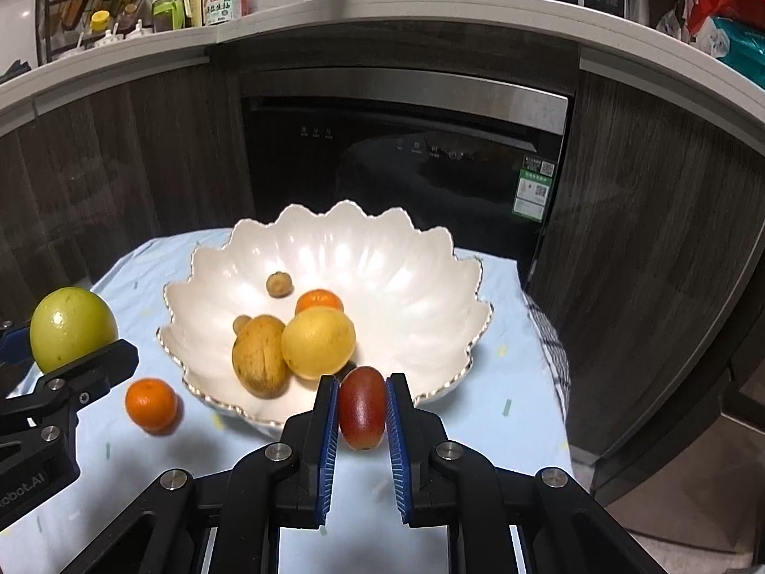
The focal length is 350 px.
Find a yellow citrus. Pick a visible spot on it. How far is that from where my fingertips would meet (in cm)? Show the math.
Where the fingertips would meet: at (363, 389), depth ≈ 12.9 cm
Yellow citrus: at (318, 342), depth ≈ 24.8 cm
Forward = object depth − fingertip depth = 24.8 − 12.9 = 11.9 cm
Right of the fingertips ≈ -3.1 cm
Down from the fingertips ≈ -0.1 cm
Distance = √(forward² + right² + down²) = √(11.9² + (-3.1)² + (-0.1)²) = 12.3 cm
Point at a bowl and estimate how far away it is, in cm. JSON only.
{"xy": [413, 255], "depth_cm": 36.5}
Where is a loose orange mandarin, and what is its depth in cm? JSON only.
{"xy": [152, 404], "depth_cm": 22.8}
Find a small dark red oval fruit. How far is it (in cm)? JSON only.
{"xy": [362, 407], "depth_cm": 10.5}
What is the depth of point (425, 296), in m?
0.342
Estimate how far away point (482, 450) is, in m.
0.230
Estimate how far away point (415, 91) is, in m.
0.415
